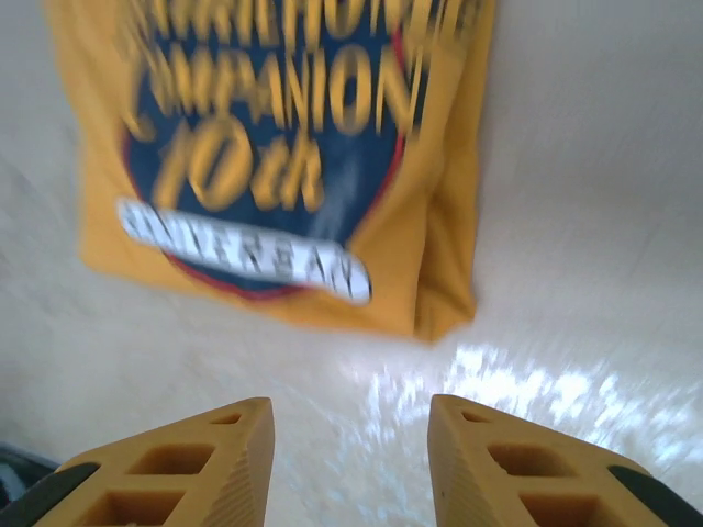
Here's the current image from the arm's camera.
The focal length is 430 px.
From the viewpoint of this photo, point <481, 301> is 17.6 cm away.
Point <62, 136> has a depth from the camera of 28.8 cm.
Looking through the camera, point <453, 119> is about 16.1 cm away.
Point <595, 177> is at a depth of 15.2 cm.
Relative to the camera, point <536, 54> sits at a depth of 15.6 cm.
